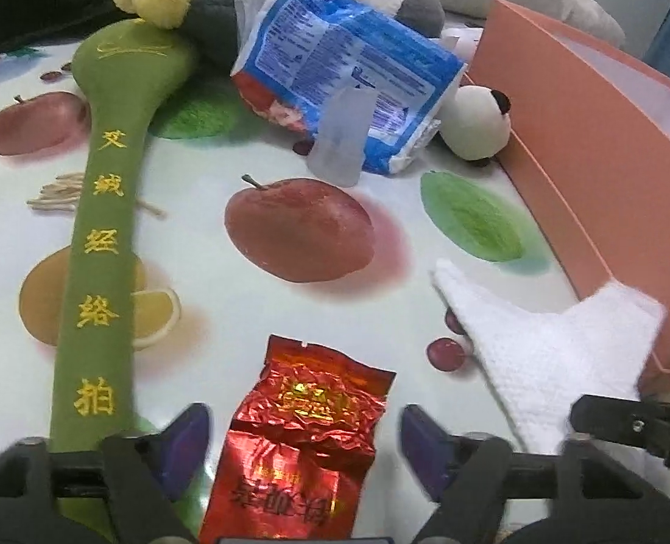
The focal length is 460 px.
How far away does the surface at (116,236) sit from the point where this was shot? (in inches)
~7.2 inches
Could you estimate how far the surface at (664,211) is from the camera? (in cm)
~20.0 centimeters
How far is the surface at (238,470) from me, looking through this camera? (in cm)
~13.0 centimeters
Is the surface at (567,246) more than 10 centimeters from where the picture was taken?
yes
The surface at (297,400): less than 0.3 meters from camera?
yes
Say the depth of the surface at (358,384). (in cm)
~15.8 centimeters
